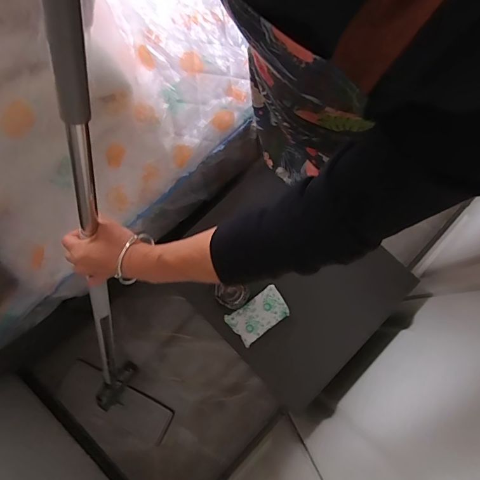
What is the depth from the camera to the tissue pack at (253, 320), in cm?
76.6
